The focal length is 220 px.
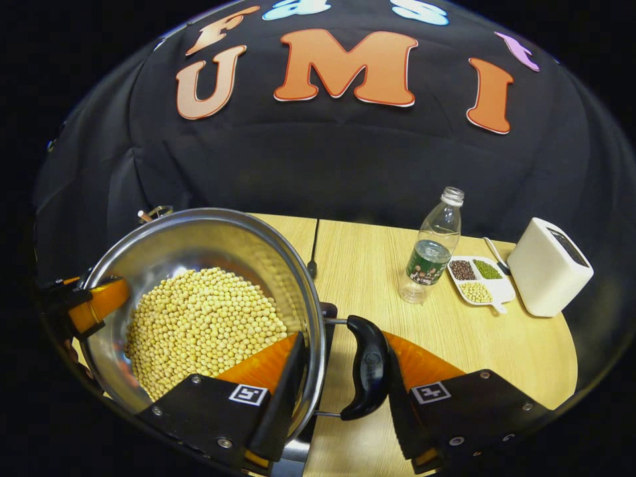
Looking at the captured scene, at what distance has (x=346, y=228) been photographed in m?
0.604

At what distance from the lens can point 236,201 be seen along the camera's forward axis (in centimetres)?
71.5

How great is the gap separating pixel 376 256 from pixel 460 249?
0.269m

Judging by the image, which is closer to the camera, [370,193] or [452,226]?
[452,226]

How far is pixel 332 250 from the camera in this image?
51.1 cm

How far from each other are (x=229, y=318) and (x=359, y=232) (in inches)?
17.97

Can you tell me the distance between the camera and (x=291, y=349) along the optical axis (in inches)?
4.40

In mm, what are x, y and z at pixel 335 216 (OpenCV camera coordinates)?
(59, -83, 715)

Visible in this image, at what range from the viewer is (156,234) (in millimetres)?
210

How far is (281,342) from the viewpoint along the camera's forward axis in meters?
0.123

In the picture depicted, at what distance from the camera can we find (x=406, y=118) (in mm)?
451

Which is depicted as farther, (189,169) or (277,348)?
(189,169)

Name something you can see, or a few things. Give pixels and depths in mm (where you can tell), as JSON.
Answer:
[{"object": "plastic bottle", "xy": [430, 248], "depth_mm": 292}, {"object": "pale wooden table", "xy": [375, 265], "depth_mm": 464}, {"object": "white box", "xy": [548, 266]}]

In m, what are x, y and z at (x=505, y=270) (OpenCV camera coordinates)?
(0.508, 0.098, 0.405)

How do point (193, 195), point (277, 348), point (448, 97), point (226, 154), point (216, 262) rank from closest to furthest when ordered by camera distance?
point (277, 348)
point (216, 262)
point (448, 97)
point (226, 154)
point (193, 195)

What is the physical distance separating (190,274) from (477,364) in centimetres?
47.4

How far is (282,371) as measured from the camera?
8.6cm

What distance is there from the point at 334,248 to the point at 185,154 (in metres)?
0.627
